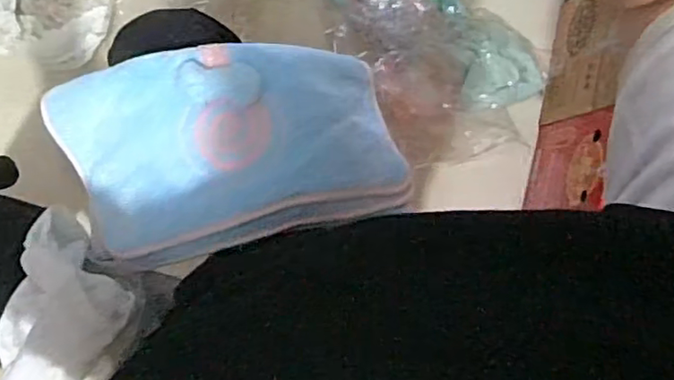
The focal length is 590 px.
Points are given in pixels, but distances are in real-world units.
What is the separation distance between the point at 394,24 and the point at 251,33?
25.2 cm

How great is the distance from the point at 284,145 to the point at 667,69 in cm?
31.1

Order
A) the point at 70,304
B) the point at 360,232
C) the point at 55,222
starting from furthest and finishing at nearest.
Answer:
1. the point at 55,222
2. the point at 70,304
3. the point at 360,232

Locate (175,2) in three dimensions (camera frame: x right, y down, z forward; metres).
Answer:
(-0.245, -0.285, 0.889)

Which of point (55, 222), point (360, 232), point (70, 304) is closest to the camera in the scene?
point (360, 232)

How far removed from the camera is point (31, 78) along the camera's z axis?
897 millimetres

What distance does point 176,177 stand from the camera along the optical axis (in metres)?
0.513

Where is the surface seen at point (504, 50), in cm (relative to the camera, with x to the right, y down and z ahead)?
(25.5, -21.3, 89.5)

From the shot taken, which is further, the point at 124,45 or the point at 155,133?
the point at 124,45

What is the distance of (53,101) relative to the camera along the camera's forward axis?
520 millimetres

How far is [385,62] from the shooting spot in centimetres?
83.9

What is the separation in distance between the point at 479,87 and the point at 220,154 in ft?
1.604

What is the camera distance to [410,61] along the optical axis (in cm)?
83.9

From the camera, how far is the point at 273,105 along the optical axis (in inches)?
20.42

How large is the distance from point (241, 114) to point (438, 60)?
424 mm

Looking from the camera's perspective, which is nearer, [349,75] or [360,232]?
[360,232]

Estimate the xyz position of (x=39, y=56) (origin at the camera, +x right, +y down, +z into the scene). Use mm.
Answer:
(-452, -203, 893)

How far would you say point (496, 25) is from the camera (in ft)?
2.946

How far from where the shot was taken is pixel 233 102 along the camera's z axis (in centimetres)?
50.6

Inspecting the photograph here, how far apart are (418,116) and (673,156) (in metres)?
0.618

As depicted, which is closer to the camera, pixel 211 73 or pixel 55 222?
pixel 211 73

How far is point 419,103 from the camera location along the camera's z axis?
85.8 centimetres
